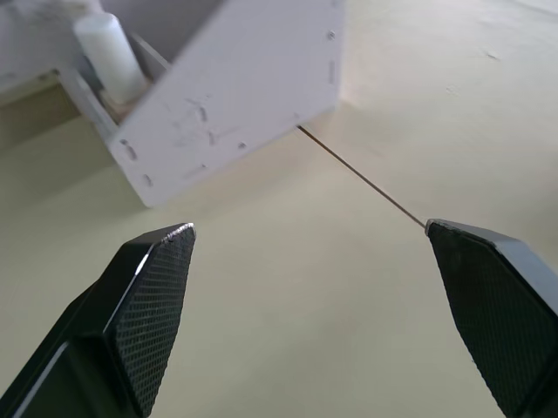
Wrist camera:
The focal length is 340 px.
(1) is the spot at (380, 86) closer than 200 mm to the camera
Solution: No.
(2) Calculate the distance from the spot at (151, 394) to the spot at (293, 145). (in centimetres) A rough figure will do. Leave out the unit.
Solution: 24
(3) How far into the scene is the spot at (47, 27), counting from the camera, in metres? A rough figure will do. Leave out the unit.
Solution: 0.25
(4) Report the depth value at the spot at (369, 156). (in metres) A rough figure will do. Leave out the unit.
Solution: 0.27
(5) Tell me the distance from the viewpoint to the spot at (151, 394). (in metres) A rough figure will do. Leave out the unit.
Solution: 0.07
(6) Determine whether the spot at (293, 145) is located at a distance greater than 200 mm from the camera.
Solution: Yes.
